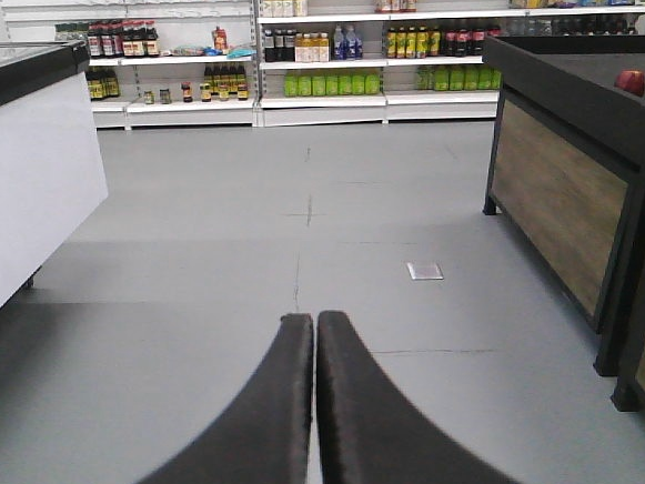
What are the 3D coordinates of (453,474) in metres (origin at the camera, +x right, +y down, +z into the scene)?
(0.015, 0.026, 0.064)

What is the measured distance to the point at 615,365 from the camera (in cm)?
151.0

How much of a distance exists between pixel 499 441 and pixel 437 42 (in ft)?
10.354

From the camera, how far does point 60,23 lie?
12.954ft

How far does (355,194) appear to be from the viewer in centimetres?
272.7

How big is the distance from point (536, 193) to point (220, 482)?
6.584 feet

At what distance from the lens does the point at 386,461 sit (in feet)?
0.220

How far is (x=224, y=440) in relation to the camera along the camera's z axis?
0.072m

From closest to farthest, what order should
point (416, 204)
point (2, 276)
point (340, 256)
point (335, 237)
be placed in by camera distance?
point (2, 276) → point (340, 256) → point (335, 237) → point (416, 204)

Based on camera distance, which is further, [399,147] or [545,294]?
[399,147]

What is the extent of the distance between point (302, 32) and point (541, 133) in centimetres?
252.3

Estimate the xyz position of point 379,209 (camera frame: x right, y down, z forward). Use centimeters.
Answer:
(26.3, -15.4, 257.0)

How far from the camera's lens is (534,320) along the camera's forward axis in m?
1.769

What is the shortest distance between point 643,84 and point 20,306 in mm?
2011

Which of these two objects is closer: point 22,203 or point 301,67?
point 22,203

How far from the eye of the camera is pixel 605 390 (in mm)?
1488

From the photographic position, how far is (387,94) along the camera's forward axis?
4.044 metres

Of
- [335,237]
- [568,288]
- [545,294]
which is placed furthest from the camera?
[335,237]

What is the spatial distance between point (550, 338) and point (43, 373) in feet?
4.845

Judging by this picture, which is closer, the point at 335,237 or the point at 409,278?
the point at 409,278

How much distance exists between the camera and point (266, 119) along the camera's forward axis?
390.6cm

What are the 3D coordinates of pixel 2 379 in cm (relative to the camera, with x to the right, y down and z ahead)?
(-89.8, 38.5, 155.7)

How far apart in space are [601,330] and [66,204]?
1.539m
